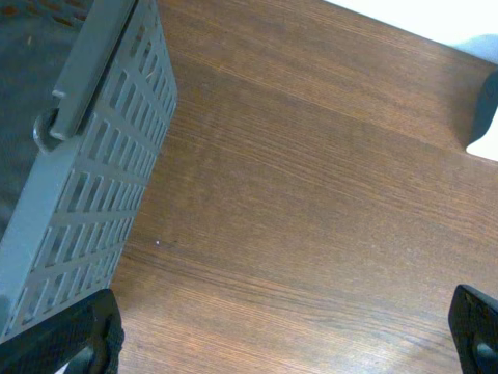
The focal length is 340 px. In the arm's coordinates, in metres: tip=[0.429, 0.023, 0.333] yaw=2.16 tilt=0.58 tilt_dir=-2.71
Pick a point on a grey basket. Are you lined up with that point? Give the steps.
Grey basket: pixel (101, 128)
Spot straight below the gripper: (259, 243)
Error right in the image ≈ -0.107 m
Error up in the image ≈ 0.083 m
Image right, in the arm's axes = (cos(yaw), sin(yaw)) = (cos(2.16), sin(2.16)) = (-0.556, 0.831)
Image up, in the arm's axes = (-sin(yaw), cos(yaw)) = (-0.831, -0.556)
Move = error right · image right + error up · image up = -0.107 · (-0.556, 0.831) + 0.083 · (-0.831, -0.556) = (-0.009, -0.135) m
New position = tip + move = (0.429, 0.023) + (-0.009, -0.135) = (0.420, -0.112) m
Distance to move = √((-0.009)² + (-0.135)²) = 0.135 m
Lined up (within 0.02 m)? 0.135 ≥ 0.02, so no
